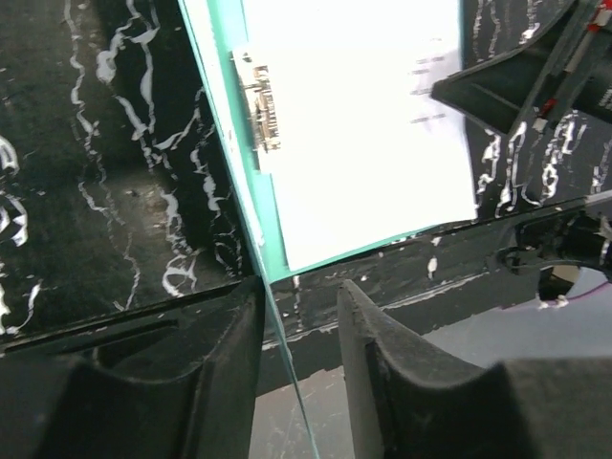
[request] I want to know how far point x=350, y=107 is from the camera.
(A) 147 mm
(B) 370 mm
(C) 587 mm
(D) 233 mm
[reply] B
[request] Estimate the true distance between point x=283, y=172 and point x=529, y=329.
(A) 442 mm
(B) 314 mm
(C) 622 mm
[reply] A
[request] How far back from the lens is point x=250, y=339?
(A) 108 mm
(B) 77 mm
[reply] A
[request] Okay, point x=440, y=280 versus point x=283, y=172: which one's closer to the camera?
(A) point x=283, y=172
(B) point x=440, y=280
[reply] A
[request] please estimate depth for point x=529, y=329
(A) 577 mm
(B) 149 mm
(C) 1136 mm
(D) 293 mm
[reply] A
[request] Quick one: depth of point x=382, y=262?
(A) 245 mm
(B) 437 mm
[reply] B
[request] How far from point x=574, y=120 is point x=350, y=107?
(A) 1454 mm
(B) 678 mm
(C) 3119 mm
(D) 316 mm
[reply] D
